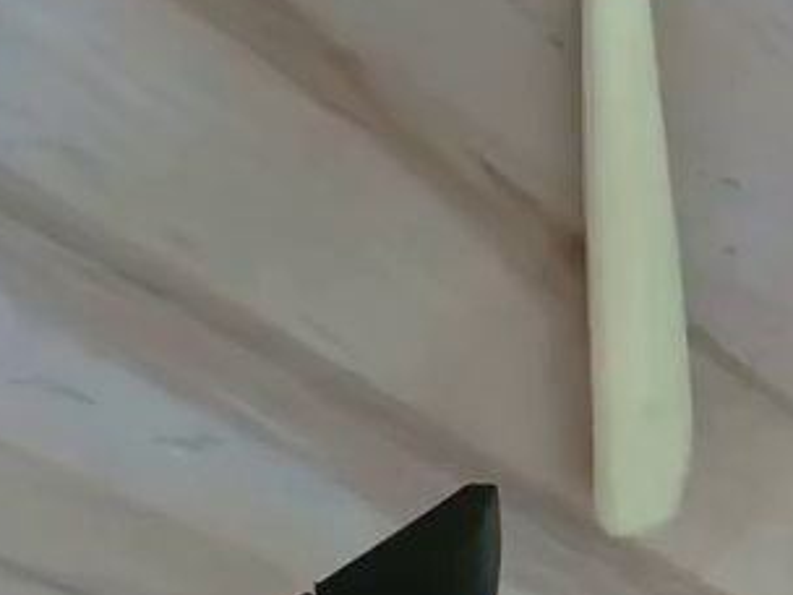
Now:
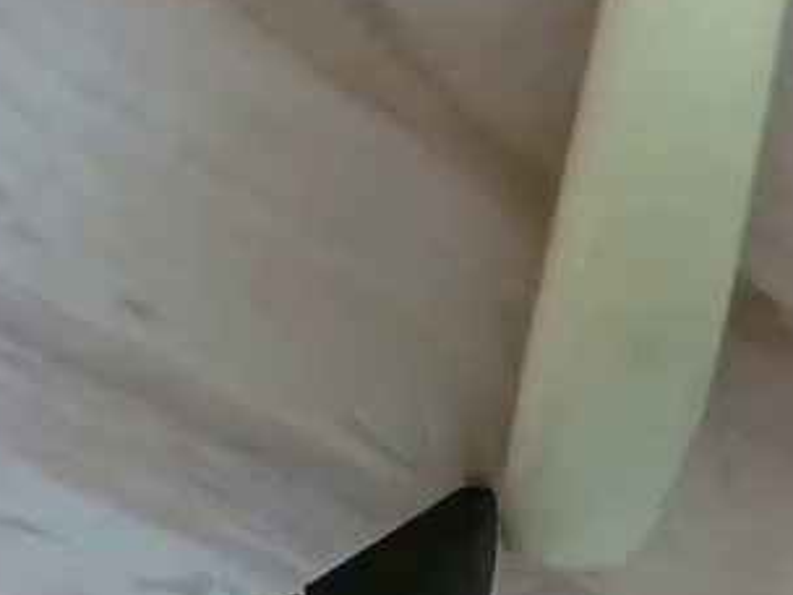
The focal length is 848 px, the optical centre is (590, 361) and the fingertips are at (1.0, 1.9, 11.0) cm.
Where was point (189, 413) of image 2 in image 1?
[197, 308]
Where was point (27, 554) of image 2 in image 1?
[75, 414]
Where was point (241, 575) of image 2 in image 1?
[232, 434]
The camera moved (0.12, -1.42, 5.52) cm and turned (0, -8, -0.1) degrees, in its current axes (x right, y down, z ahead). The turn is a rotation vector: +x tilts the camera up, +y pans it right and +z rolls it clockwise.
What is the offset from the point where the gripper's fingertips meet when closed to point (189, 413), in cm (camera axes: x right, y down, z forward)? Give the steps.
In image 1: (197, 308)
Lens distortion: small
Corrected for the turn = (197, 308) rotated by (0, 8, 0.1) degrees = (333, 310)
Disparity in x = 333 - 189 = 144 px
Pixels from centre = 333 - 590 = -257 px
Depth = (focal length * move right - pixels from centre * move ahead) / disparity = (848 * 0.12 - (-257) * 5.52) / 144 = (101.76 - (-1418.64)) / 144 = 1520.4 / 144 = 10.6 cm
Right of the camera = (x - centre x) * depth / focal length = (189 - 590) * 10.6 / 848 = -5.0 cm
Down from the camera = (y - centre y) * depth / focal length = (413 - 361) * 10.6 / 848 = 0.6 cm
From the fingertips = (right, down, depth) - fingertips = (-5.0, 0.6, 10.6) - (1.0, 1.9, 11.0) = (-6.0, -1.3, -0.4) cm
Between the fingers? no
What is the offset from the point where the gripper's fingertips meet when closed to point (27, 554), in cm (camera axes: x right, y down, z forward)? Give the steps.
In image 1: (75, 414)
Lens distortion: small
Corrected for the turn = (75, 414) rotated by (0, 8, 0.1) degrees = (225, 410)
Disparity in x = 225 - 27 = 198 px
Pixels from centre = 225 - 590 = -365 px
Depth = (focal length * move right - pixels from centre * move ahead) / disparity = (848 * 0.12 - (-365) * 5.52) / 198 = (101.76 - (-2014.8)) / 198 = 2116.56 / 198 = 10.7 cm
Right of the camera = (x - centre x) * depth / focal length = (27 - 590) * 10.7 / 848 = -7.1 cm
Down from the camera = (y - centre y) * depth / focal length = (554 - 361) * 10.7 / 848 = 2.4 cm
From the fingertips = (right, down, depth) - fingertips = (-7.1, 2.4, 10.7) - (1.0, 1.9, 11.0) = (-8.1, 0.5, -0.3) cm
Between the fingers? no
